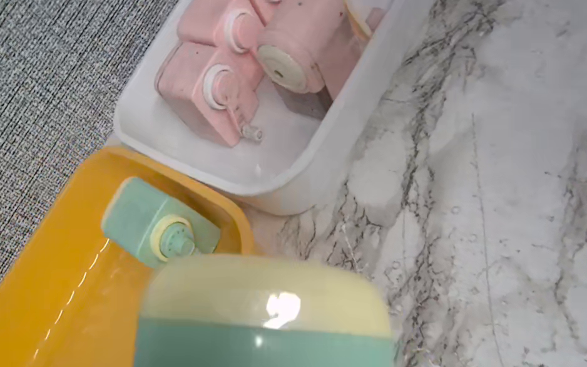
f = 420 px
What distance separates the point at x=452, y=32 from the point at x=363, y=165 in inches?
Straight line: 4.9 inches.
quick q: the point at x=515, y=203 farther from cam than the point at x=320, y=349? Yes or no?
yes
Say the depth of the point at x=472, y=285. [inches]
Roughly 10.7 inches.
